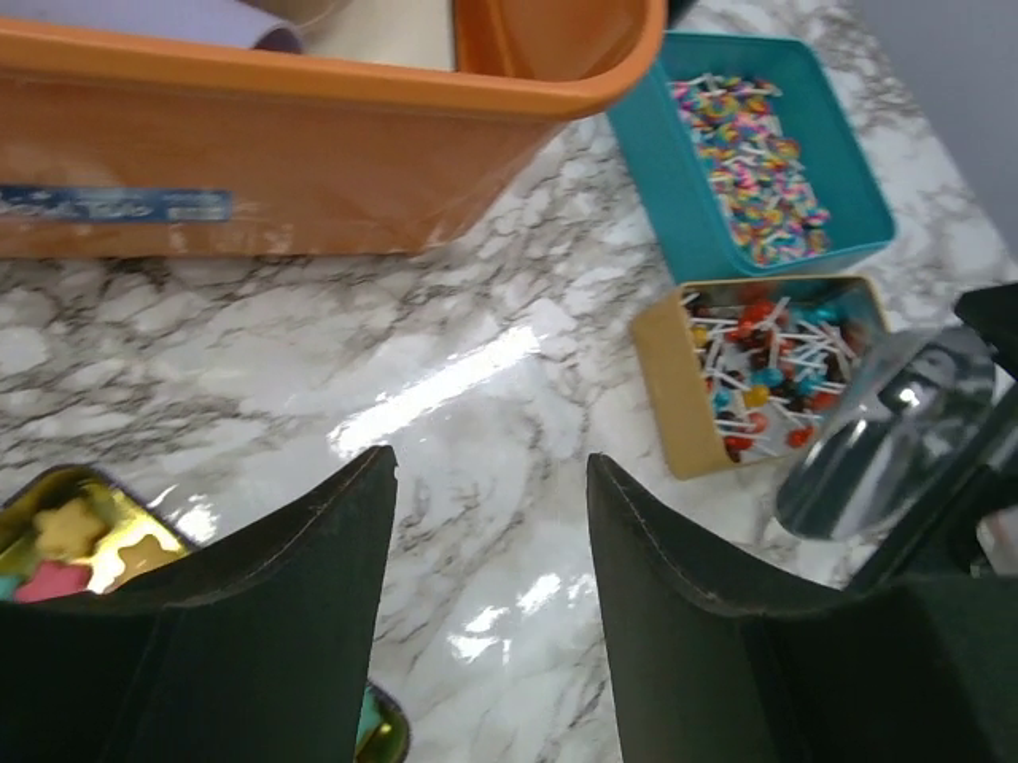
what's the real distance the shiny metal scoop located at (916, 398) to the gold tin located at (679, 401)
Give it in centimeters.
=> 13.5
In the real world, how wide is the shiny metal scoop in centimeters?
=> 5.0
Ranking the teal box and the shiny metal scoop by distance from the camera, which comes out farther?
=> teal box
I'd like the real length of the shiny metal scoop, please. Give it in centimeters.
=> 10.9
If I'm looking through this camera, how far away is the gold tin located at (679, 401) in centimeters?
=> 37.5
